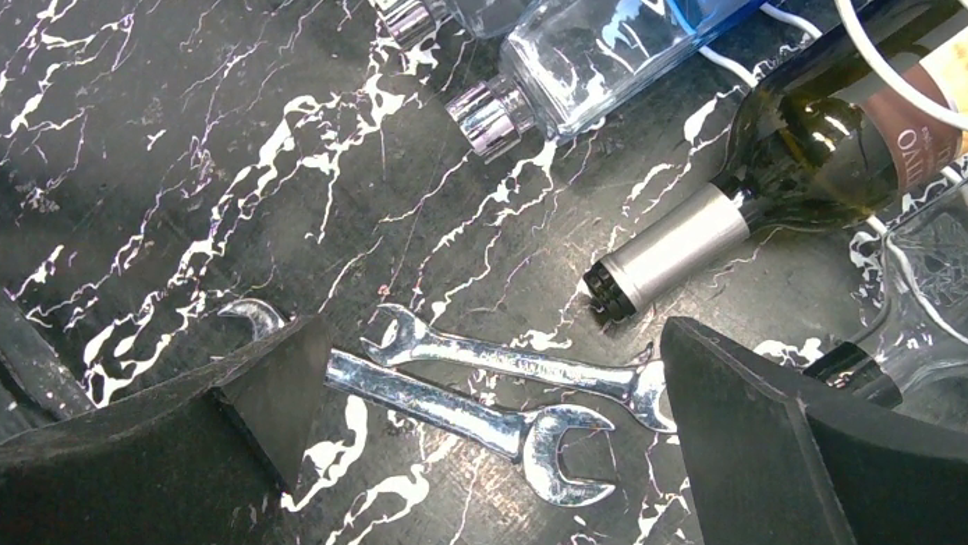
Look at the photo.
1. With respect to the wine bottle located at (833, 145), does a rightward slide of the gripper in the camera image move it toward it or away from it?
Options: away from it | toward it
toward it
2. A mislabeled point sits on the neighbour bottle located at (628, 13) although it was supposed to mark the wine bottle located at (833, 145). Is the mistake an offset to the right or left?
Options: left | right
left
